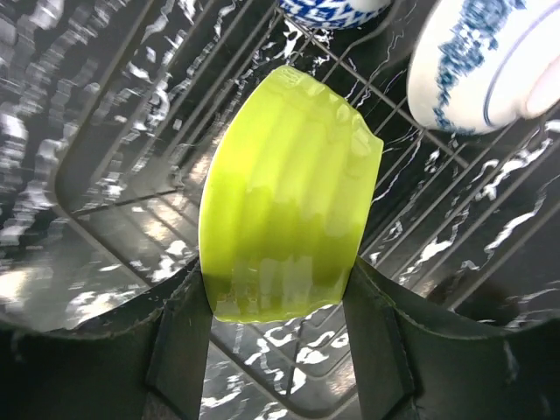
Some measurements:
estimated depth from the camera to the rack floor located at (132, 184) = 34 centimeters
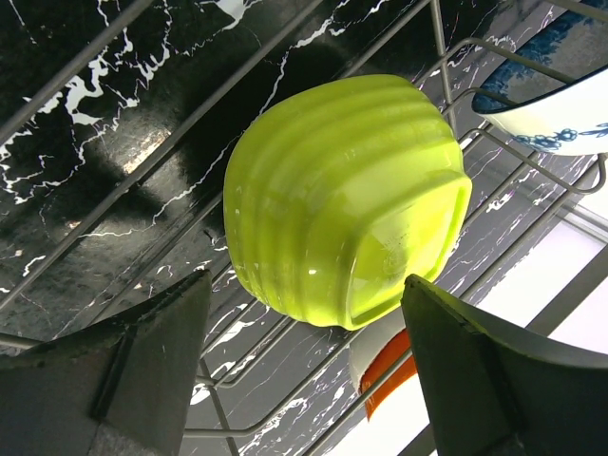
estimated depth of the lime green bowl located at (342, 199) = 11 centimeters
